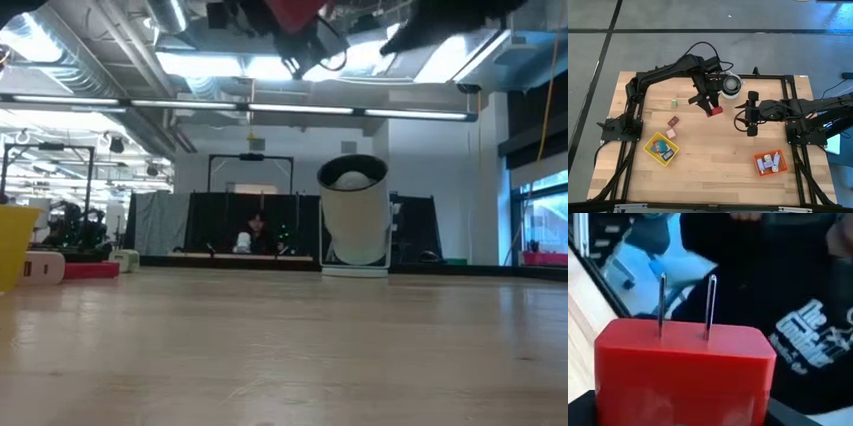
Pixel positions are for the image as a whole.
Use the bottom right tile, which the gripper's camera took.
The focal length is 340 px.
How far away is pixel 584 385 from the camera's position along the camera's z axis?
43.4 cm

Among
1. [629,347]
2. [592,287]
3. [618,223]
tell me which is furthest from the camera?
[618,223]

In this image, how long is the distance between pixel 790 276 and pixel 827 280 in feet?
0.180

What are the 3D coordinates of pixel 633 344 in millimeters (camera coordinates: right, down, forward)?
(-20, 6, 84)

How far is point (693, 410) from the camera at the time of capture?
0.088 m

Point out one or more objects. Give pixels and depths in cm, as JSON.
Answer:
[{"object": "red plug-in charger block", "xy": [680, 421], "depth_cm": 8.8}]

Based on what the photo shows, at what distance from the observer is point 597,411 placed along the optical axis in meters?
0.087

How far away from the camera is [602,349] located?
8.2 cm

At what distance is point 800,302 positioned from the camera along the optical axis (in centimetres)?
58.7

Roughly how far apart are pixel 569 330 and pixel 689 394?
1.443 feet

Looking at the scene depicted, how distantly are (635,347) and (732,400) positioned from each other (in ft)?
0.092

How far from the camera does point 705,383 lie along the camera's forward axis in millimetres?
86

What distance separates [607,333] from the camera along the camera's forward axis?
90 mm

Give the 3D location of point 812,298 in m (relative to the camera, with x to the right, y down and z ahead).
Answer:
(0.157, -0.032, 0.580)

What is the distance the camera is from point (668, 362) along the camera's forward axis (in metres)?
0.083

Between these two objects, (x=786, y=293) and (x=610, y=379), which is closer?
(x=610, y=379)

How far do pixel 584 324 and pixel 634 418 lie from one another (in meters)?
0.455
